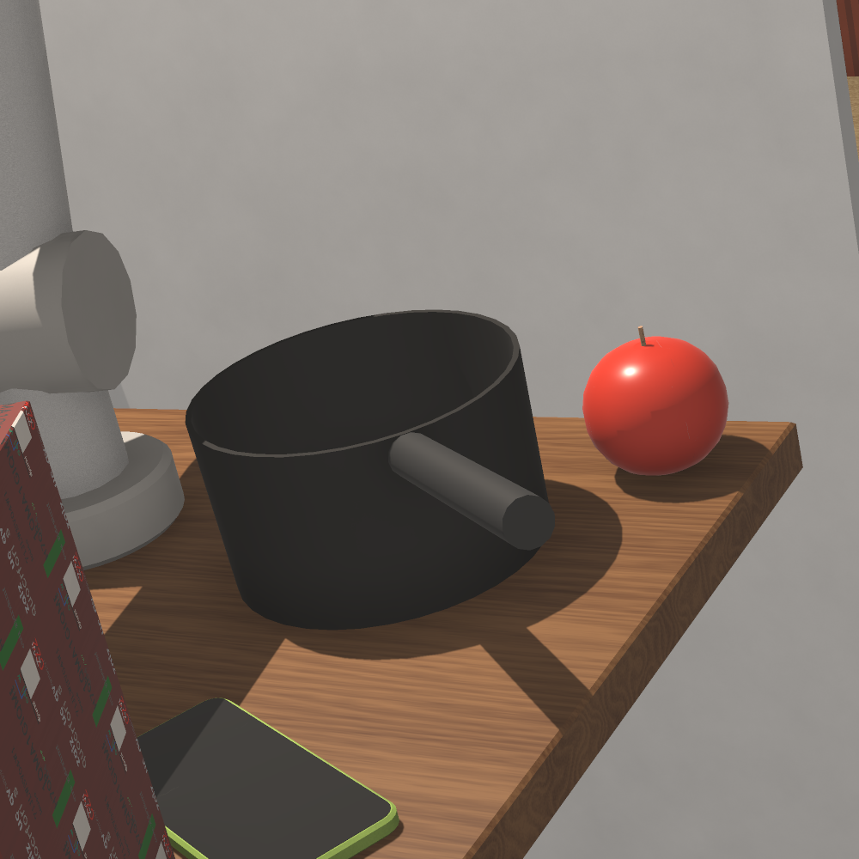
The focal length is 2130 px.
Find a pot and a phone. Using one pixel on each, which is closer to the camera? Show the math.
Pot: pixel (366, 497), depth ≈ 98.9 cm
Phone: pixel (255, 791), depth ≈ 89.3 cm
Depths: 89.3 < 98.9
Closer to the camera: phone
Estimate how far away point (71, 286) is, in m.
1.102
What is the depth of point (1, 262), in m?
1.108
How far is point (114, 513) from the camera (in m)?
1.138
